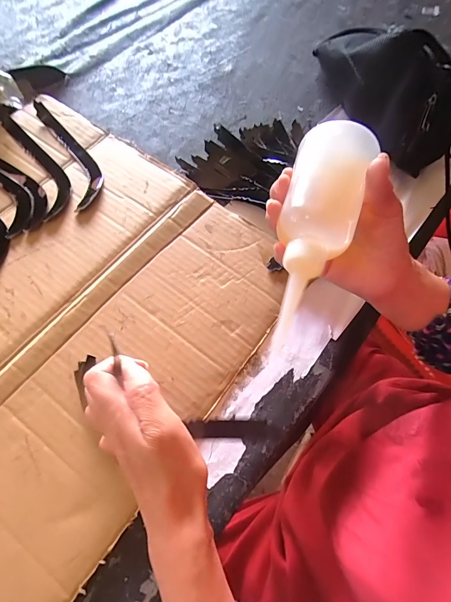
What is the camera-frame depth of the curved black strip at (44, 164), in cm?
42.4
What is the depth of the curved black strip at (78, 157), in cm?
43.1
